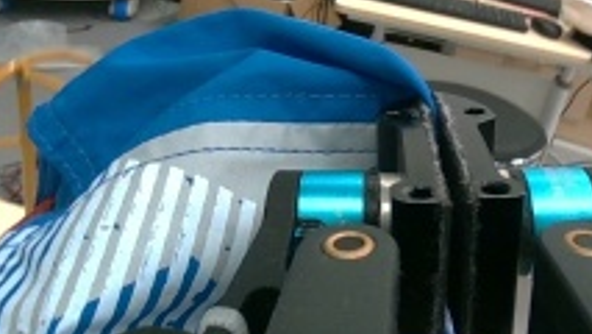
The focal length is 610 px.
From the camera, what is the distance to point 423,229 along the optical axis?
0.273 ft

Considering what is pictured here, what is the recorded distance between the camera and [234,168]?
0.456ft

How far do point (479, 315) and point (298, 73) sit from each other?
7.8cm

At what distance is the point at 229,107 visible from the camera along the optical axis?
5.79 inches

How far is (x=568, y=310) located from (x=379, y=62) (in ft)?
0.270

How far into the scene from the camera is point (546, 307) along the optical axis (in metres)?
0.070

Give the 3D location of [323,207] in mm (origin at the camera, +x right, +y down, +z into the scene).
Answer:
(4, 6, 89)

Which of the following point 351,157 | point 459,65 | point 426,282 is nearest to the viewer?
point 426,282

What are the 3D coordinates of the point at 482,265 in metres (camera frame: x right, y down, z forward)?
(0.026, 0.014, 0.084)

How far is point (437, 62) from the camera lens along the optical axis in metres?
1.844

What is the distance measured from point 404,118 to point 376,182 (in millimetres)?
32

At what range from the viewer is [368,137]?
0.139 meters

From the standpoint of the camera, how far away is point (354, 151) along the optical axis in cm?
14.0

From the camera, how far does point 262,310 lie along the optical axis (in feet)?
0.247

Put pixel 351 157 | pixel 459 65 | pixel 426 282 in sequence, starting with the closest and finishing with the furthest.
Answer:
pixel 426 282
pixel 351 157
pixel 459 65

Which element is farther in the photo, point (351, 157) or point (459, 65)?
point (459, 65)

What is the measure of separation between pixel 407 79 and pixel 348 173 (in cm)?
4.6

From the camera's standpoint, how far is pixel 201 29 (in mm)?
163

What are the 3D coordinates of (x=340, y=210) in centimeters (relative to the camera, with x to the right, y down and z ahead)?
(0.7, 0.6, 8.9)

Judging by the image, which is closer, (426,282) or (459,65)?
(426,282)

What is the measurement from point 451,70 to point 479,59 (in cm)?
9.5

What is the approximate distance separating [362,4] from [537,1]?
0.611 meters
